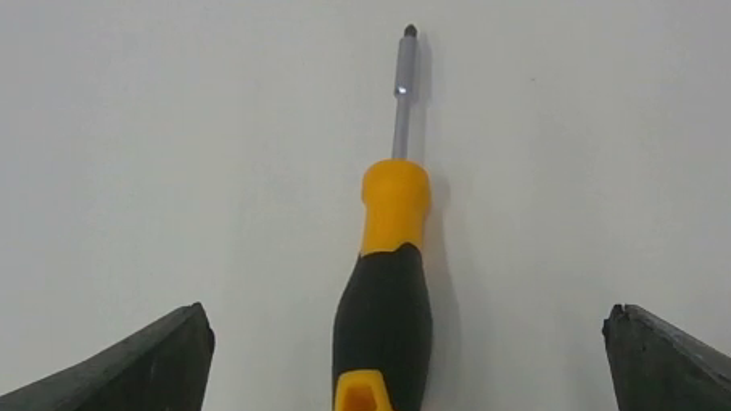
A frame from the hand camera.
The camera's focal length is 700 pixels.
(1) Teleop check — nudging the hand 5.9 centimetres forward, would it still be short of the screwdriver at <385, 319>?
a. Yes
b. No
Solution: b. No
